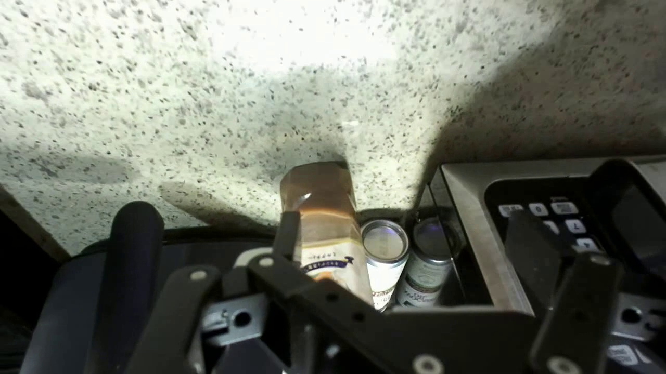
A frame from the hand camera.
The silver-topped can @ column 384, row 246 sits 35.7 centimeters from the camera.
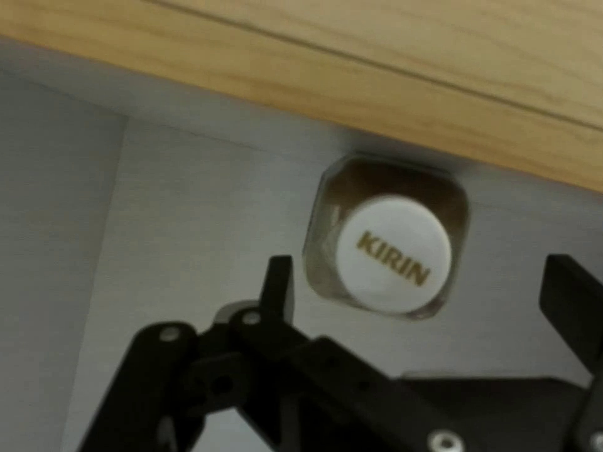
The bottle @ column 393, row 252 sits 11.4 centimeters from the camera.
